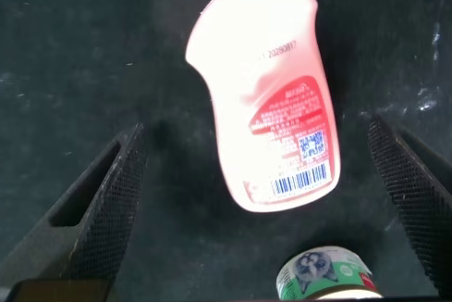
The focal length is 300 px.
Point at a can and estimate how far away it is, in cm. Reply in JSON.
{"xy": [325, 274], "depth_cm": 17.9}
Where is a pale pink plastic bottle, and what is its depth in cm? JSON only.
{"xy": [267, 111], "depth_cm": 11.4}
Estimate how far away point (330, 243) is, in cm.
19.9
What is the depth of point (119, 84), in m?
0.131
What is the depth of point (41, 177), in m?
0.149
